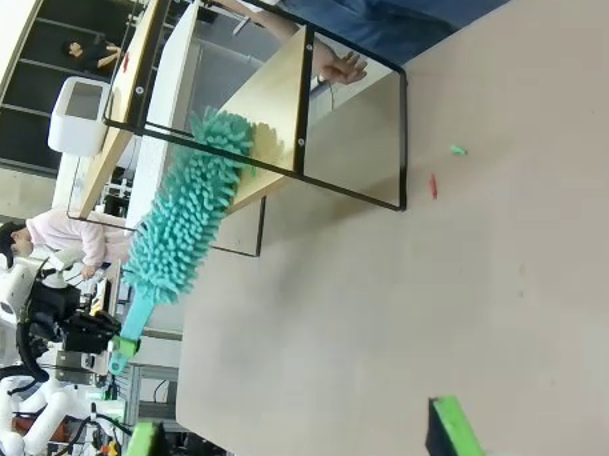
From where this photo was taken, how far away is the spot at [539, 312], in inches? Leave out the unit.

15

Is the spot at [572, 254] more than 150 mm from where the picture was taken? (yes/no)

Yes

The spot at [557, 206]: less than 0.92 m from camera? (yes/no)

Yes

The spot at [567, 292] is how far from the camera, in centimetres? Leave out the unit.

37

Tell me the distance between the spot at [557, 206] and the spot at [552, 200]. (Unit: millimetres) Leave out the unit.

8

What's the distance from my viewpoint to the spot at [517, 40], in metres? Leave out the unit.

0.45

